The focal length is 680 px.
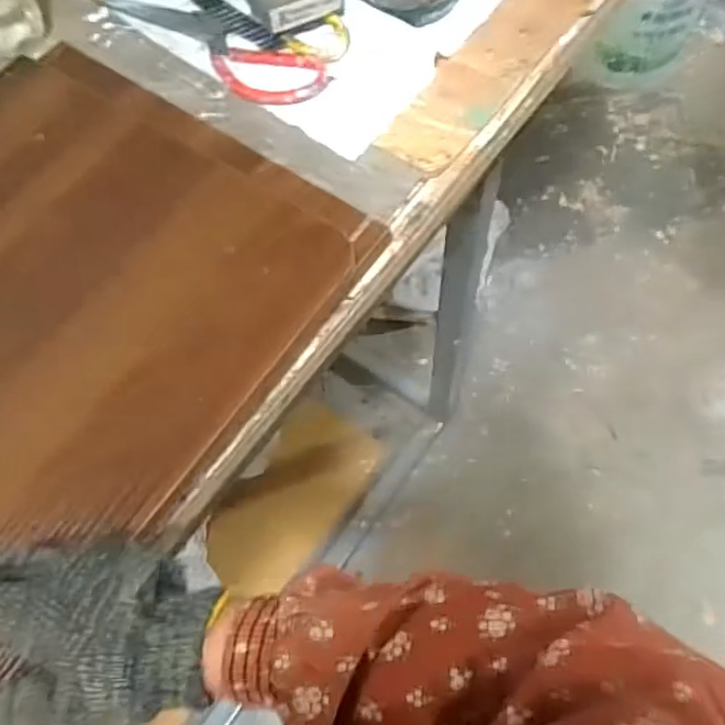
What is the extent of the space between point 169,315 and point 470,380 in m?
0.951

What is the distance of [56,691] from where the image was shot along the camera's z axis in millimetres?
299

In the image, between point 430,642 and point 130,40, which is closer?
point 430,642

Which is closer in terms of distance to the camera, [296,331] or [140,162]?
[296,331]

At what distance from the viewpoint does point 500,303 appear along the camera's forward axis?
1.429 m

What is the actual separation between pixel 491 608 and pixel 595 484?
1.046 metres

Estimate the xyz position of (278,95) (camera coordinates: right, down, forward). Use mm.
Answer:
(-68, -220, 557)

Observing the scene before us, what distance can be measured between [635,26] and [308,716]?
1543 mm

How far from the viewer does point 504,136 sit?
557 millimetres

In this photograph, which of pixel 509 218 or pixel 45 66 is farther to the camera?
pixel 509 218

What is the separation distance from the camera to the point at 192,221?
487mm

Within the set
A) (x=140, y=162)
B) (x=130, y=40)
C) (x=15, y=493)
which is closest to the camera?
(x=15, y=493)

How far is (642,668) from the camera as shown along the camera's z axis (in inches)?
9.46

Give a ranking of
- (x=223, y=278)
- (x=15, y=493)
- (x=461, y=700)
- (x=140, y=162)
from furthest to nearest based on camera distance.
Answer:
1. (x=140, y=162)
2. (x=223, y=278)
3. (x=15, y=493)
4. (x=461, y=700)

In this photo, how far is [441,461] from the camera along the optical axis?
129.4cm

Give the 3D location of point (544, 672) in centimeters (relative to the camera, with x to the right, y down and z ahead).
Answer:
(7.0, 11.9, 25.9)

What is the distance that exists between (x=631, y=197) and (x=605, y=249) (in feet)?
0.500

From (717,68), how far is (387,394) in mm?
1122

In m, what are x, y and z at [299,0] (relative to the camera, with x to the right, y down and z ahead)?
(-0.052, -0.302, 0.562)

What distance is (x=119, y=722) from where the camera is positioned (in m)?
0.306

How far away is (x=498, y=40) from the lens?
0.572 m

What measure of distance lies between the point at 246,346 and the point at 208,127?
7.99 inches

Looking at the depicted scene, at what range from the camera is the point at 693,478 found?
1.251 m
